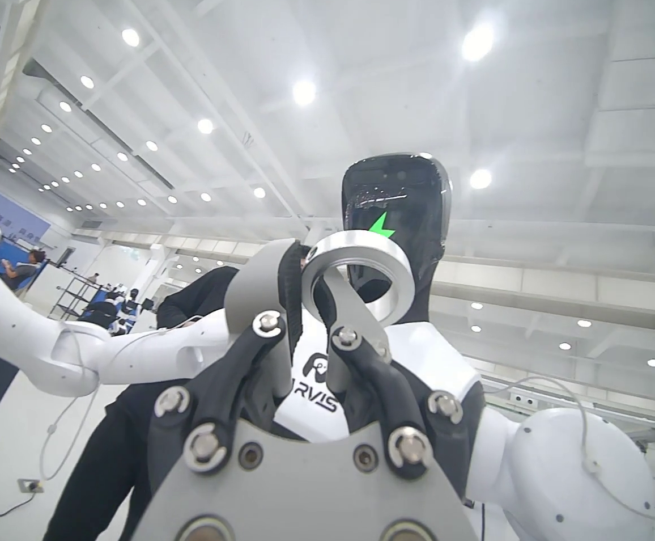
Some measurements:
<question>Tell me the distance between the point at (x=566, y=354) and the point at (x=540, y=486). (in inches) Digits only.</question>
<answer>295.5</answer>
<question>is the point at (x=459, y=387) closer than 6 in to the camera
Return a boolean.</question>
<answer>False</answer>
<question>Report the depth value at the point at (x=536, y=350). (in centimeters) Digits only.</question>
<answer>597.2</answer>
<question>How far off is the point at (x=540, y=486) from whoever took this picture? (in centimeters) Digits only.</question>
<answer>22.5</answer>
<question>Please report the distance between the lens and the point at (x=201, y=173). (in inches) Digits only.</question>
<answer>215.9</answer>
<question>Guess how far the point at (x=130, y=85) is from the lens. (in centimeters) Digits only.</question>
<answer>400.2</answer>
